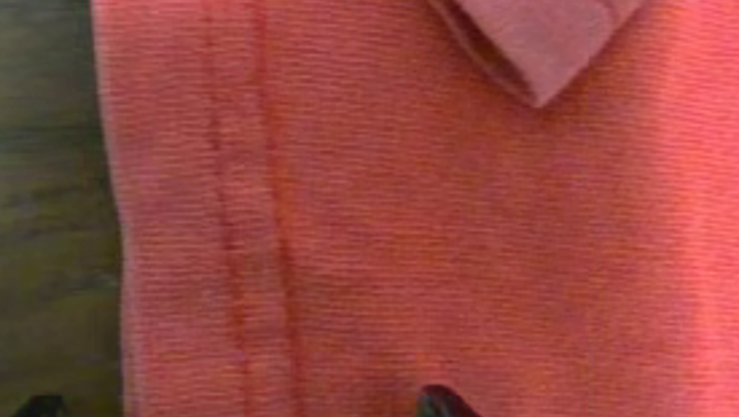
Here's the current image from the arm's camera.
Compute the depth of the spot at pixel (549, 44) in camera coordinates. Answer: About 3.8in.
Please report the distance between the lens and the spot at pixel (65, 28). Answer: Roughly 3.9in from the viewpoint.
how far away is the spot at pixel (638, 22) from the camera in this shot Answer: Roughly 4.1in.
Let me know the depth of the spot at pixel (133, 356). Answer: 3.7in.
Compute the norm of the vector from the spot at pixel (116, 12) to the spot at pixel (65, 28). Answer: The distance is about 0.4in.
